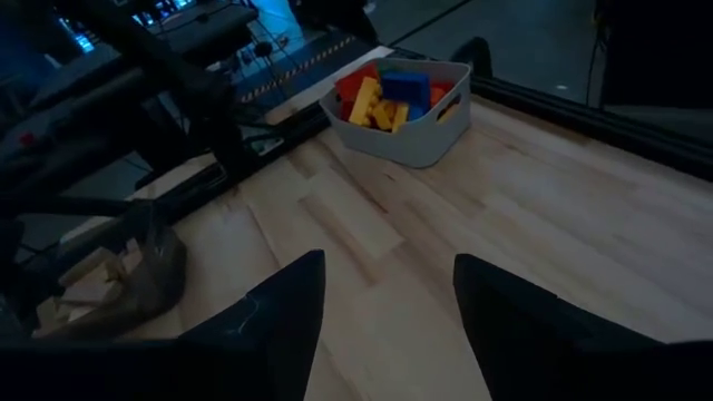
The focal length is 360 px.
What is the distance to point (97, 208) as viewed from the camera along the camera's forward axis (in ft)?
1.73

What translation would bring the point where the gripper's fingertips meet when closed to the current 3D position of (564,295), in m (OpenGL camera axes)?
(0.169, -0.064, -0.205)

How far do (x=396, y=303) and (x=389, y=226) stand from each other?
103 mm

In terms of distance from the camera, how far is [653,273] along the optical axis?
303 mm

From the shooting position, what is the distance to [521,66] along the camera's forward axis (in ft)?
7.18

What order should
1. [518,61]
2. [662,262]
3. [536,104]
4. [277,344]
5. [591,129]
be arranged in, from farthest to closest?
[518,61]
[536,104]
[591,129]
[662,262]
[277,344]

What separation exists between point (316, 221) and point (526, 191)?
10.28 inches

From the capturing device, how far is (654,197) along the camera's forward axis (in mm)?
350

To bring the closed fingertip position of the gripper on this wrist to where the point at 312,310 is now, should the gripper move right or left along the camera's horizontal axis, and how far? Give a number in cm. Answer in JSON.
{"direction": "left", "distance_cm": 2.2}

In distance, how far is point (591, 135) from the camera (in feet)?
1.41

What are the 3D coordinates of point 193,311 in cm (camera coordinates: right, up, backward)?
(-20.6, -13.6, -44.6)

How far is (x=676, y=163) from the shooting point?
1.190 ft

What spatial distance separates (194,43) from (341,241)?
0.66 metres

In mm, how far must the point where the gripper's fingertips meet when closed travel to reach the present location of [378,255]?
306

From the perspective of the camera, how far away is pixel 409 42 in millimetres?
2975

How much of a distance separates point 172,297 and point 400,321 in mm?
302

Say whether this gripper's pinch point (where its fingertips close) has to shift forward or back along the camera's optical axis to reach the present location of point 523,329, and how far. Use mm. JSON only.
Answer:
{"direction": "back", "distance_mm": 38}

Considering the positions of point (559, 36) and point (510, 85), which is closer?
point (510, 85)

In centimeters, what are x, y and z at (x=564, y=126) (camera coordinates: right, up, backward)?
(26.0, 9.6, -45.5)

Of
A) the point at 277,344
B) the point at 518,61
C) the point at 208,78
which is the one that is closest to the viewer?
the point at 277,344

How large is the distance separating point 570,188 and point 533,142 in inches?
3.61

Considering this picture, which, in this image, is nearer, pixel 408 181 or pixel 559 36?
pixel 408 181

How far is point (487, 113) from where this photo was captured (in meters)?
0.53

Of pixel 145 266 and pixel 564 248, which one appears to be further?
pixel 145 266

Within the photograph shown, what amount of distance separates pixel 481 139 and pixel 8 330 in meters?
0.65

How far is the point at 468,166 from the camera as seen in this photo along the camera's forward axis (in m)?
0.46

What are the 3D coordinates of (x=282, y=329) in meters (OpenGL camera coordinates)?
(-0.014, -0.024, -0.067)
